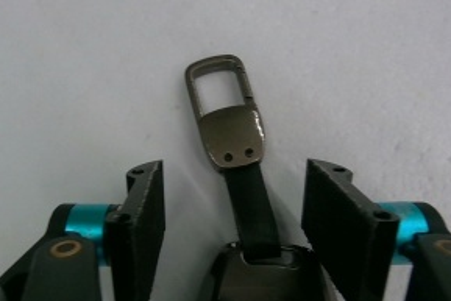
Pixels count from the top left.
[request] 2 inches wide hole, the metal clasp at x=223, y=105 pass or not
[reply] Yes.
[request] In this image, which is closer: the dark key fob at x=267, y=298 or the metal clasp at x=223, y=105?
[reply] It's the dark key fob.
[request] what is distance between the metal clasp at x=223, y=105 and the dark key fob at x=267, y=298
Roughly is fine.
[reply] Best guess: 7 centimeters.
